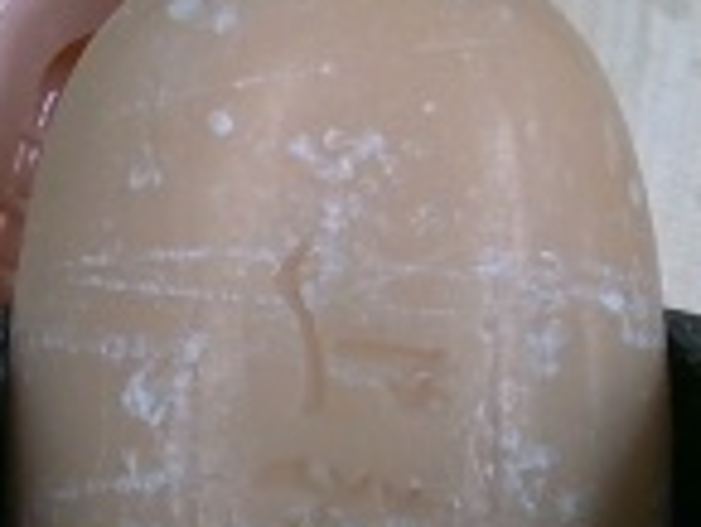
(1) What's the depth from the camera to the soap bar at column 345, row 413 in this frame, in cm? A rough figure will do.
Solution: 7 cm.
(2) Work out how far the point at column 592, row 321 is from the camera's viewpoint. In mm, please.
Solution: 82 mm.
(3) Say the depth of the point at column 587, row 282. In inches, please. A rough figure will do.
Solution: 3 in.
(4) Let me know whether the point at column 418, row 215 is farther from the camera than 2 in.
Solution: Yes.
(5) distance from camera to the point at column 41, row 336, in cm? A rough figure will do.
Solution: 8 cm.
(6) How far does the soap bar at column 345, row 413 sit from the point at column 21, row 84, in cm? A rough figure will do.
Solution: 8 cm.
